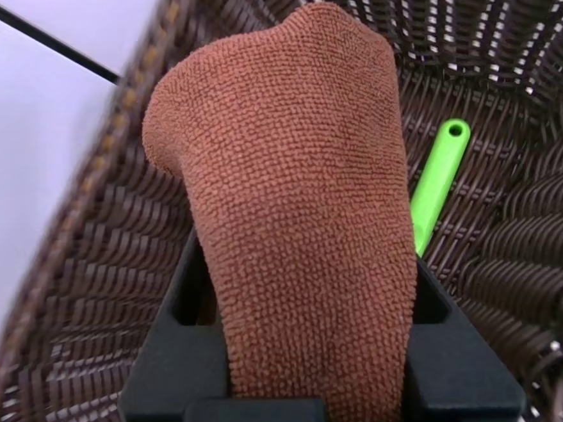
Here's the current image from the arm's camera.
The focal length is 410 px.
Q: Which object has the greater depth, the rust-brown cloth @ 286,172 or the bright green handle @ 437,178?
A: The bright green handle.
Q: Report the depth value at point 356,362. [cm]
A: About 7 centimeters.
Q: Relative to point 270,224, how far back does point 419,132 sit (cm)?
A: About 15 centimeters.
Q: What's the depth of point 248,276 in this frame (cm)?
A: About 7 centimeters.
